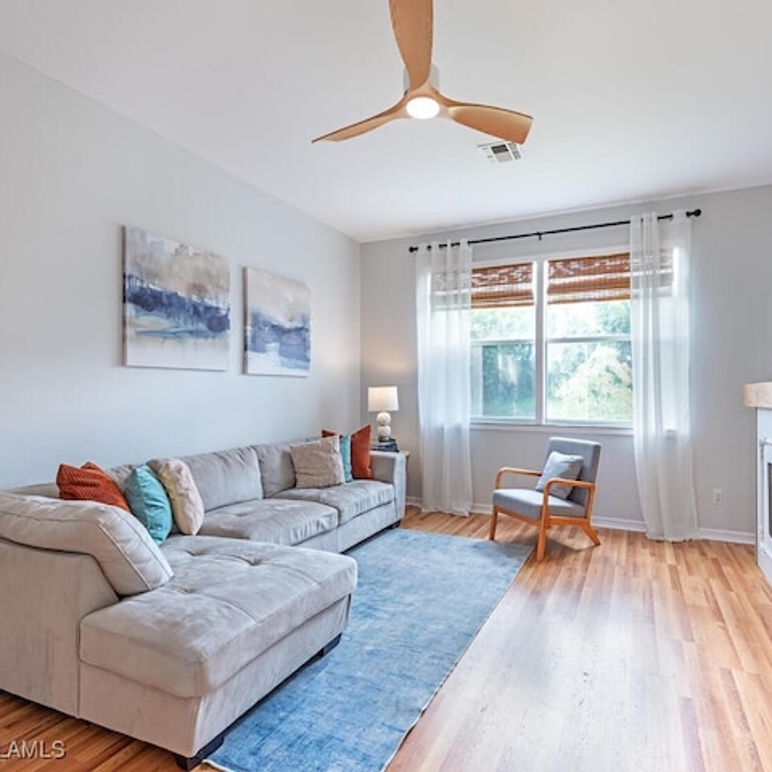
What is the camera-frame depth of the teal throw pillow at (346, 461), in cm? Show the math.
Edge pixels: (345, 434), (347, 482)
True size parallel to the image plane ≈ 39.5 cm
Size in the image = √((347 - 345)² + (482 - 434)²) = 48 px
Focal length ≈ 480 px
Depth = focal length · true size / size in the image = 480 · 39.5 / 48 = 395.0 cm
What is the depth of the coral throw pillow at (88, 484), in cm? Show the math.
Edge pixels: (55, 482), (124, 495)
True size parallel to the image plane ≈ 32.1 cm
Size in the image = √((124 - 55)² + (495 - 482)²) = 70 px
Depth = focal length · true size / size in the image = 480 · 32.1 / 70 = 220.1 cm
